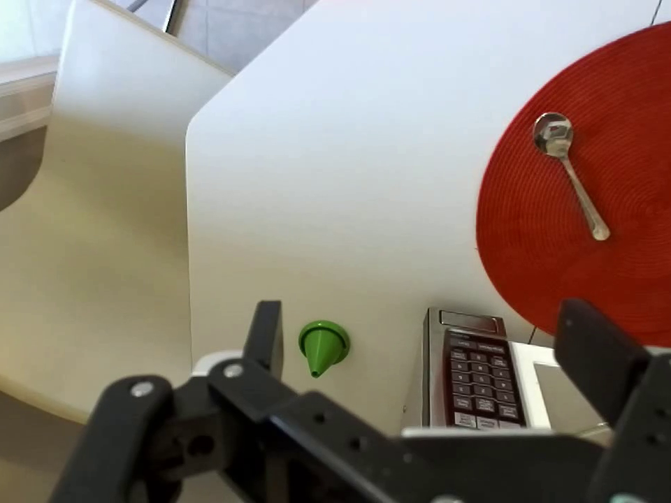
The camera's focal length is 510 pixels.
The range from the camera to the green cone at <323, 341> is sixty-seven centimetres.
The breadth of the green cone at <323, 341> is about six centimetres.
